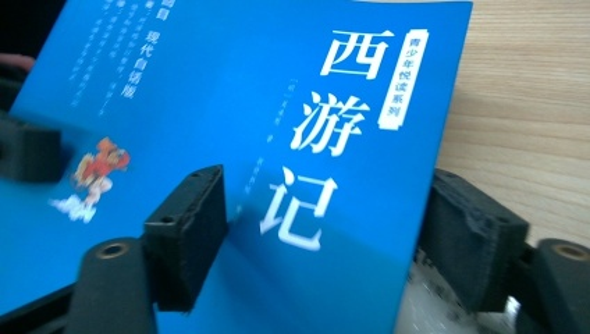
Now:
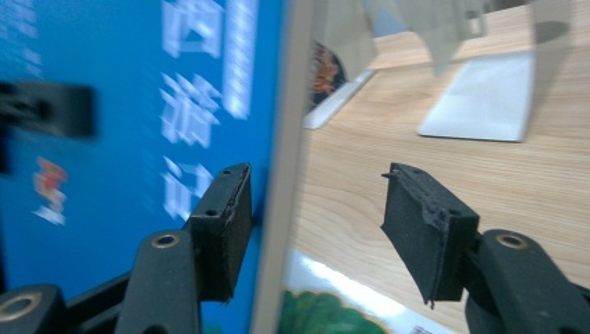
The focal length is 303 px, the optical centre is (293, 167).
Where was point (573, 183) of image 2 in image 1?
[570, 14]
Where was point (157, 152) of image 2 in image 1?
moved
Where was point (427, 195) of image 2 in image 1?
on the gripper
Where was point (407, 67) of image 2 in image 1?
out of view
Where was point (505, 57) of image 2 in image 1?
out of view
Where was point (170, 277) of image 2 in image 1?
on the gripper
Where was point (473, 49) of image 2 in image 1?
out of view
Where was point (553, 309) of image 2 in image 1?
on the gripper
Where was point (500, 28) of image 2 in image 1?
out of view
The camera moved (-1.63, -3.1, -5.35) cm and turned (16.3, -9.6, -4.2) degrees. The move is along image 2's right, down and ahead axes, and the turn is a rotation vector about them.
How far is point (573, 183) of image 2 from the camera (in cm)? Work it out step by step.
In image 1: (570, 14)
Lens distortion: small
With the camera's turn undone = (570, 14) rotated by (-16.3, 9.6, 4.2) degrees = (654, 117)
Disparity in x = 654 - 573 = 81 px
Pixels from centre = 654 - 293 = 361 px
Depth = (focal length * move right - pixels from centre * move ahead) / disparity = (303 * (-1.63) - 361 * (-5.35)) / 81 = (-493.89 - (-1931.35)) / 81 = 1437.46 / 81 = 17.7 cm
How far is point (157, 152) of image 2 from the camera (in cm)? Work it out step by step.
In image 1: it moved, so can't triangulate
Estimated depth ≈ 14.0 cm
